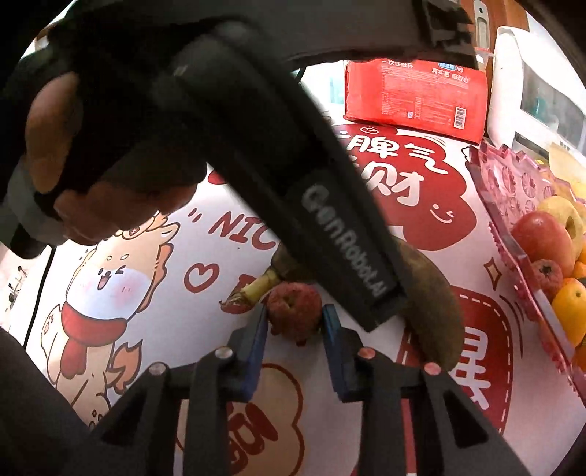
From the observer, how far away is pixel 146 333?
133mm

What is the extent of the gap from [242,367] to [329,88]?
20.44 inches

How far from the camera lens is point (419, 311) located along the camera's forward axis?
0.340 ft

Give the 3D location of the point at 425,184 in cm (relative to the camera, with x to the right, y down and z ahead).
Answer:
(14.6, -7.5, 21.0)

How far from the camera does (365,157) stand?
0.844 feet

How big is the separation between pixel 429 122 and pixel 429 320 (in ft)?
1.217

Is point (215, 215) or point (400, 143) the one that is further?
point (400, 143)

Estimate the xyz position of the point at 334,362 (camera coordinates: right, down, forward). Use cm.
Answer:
(1.6, 4.3, 7.9)

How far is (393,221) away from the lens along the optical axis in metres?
0.178

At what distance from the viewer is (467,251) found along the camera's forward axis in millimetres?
147

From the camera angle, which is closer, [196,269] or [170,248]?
[196,269]

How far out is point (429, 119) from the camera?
291 millimetres

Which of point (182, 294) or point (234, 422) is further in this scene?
point (182, 294)

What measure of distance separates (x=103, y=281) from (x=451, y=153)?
495 millimetres

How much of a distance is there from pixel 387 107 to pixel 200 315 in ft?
1.327

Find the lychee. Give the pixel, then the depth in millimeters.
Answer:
(293, 311), 107 millimeters

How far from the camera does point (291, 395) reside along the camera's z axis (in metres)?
0.103

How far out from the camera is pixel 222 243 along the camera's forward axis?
0.184m
